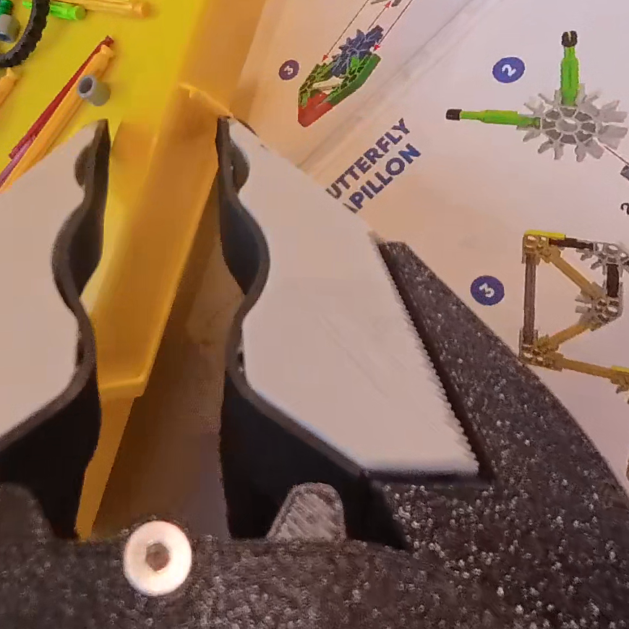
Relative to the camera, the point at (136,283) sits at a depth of 0.136 m.
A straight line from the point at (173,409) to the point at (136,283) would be 0.056 m long.
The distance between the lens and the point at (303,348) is 0.082 m.
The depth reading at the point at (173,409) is 0.180 m.
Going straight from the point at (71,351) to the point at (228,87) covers 0.095 m.
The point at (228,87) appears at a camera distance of 0.143 m.
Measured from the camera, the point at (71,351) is 0.073 m away.
